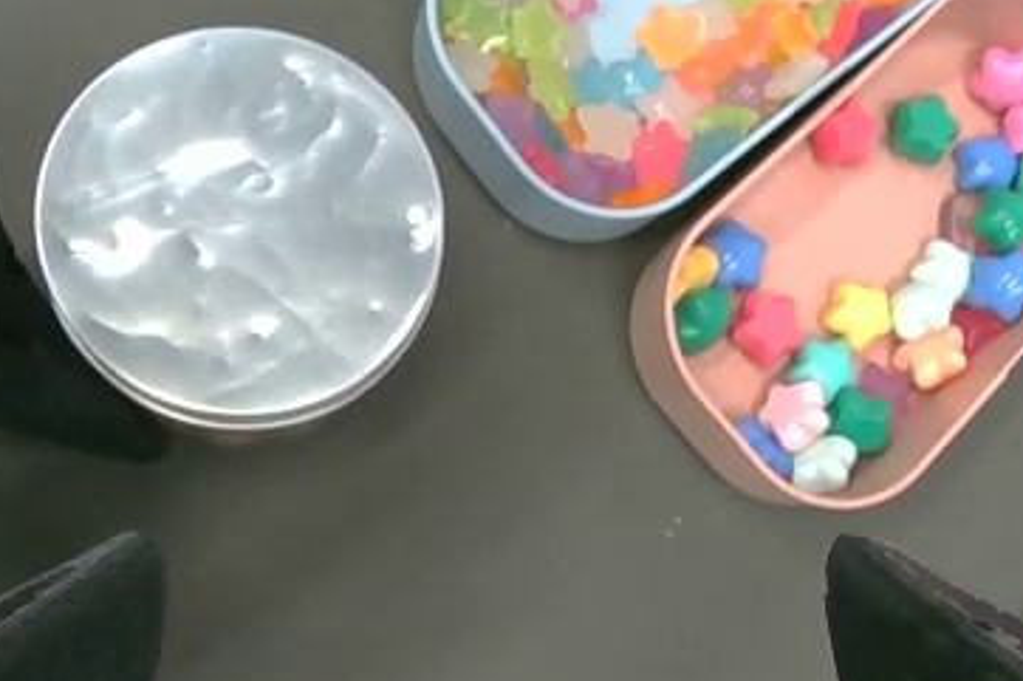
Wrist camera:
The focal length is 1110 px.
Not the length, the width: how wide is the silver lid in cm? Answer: Approx. 8.2 centimeters.
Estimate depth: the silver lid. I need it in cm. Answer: Approx. 23.2 centimeters.
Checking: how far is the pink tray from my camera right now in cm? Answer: Approx. 37.7 centimeters.
